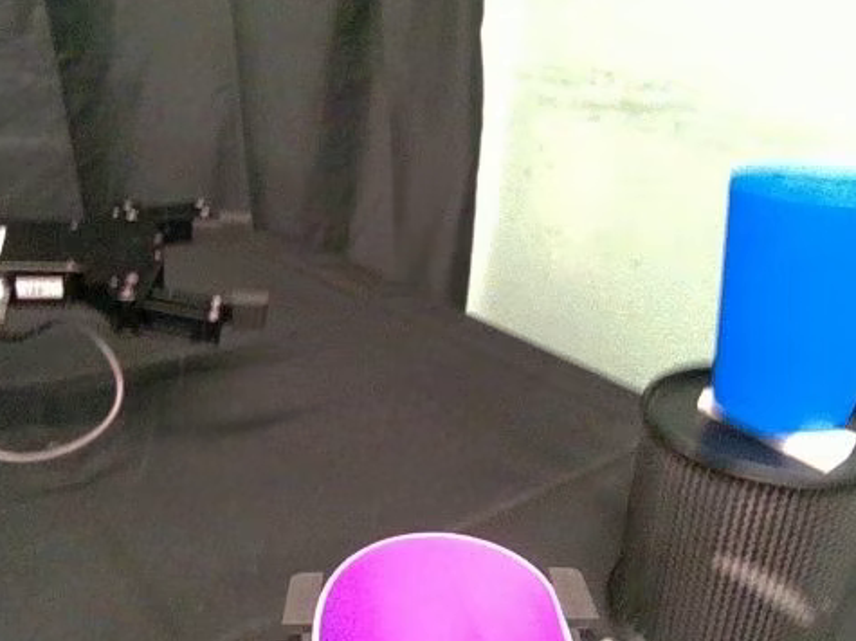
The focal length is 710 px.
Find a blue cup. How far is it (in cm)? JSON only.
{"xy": [820, 323], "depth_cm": 21.7}
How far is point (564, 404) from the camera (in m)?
0.476
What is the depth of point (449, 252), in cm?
97.2
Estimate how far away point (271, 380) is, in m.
0.504
